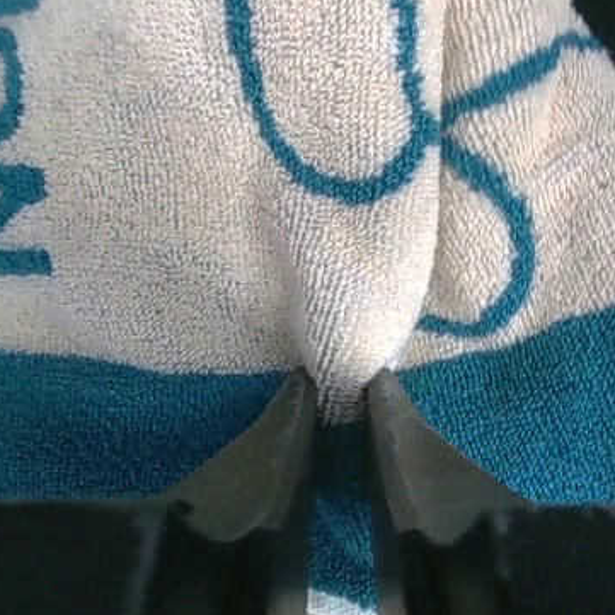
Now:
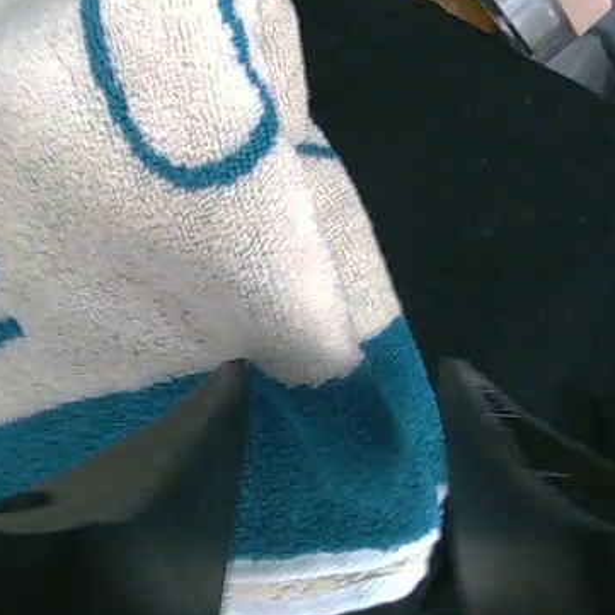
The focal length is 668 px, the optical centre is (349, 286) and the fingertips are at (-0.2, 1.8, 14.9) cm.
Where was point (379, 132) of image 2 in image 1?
out of view
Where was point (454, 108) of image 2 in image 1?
out of view
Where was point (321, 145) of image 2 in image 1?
[581, 34]
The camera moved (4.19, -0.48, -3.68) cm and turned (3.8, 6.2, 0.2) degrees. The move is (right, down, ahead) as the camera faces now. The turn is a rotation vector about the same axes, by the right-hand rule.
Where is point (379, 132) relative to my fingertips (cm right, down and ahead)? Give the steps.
Match in image 1: out of view, so can't triangulate
Depth: about 18.7 cm
Right of the camera = (x - centre x) * depth / focal length = (379 - 349) * 18.7 / 668 = 0.8 cm
Down from the camera = (y - centre y) * depth / focal length = (132 - 286) * 18.7 / 668 = -4.3 cm
Offset = (right, down, depth) - fingertips = (0.8, -4.3, 18.7) - (-0.2, 1.8, 14.9) = (1.0, -6.1, 3.8) cm
Between the fingers? no
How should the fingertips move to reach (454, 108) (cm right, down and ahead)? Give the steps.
Match in image 1: out of view, so can't triangulate
Depth: about 19.0 cm
Right of the camera = (x - centre x) * depth / focal length = (454 - 349) * 19.0 / 668 = 3.0 cm
Down from the camera = (y - centre y) * depth / focal length = (108 - 286) * 19.0 / 668 = -5.1 cm
Offset = (right, down, depth) - fingertips = (3.0, -5.1, 19.0) - (-0.2, 1.8, 14.9) = (3.2, -6.9, 4.1) cm
Between the fingers? no
